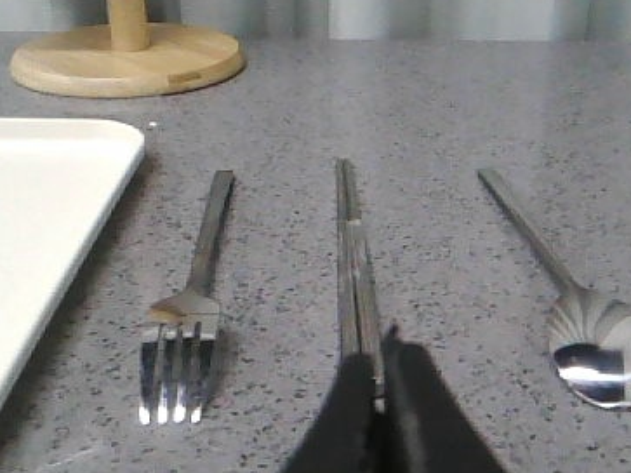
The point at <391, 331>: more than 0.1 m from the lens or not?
yes
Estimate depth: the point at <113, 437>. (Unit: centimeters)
about 25.4 cm
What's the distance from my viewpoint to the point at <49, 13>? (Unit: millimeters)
about 663 mm
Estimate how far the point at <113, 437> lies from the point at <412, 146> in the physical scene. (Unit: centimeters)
about 24.8 cm
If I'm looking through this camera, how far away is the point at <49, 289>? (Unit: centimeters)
about 29.8 cm
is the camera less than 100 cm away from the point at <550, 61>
yes
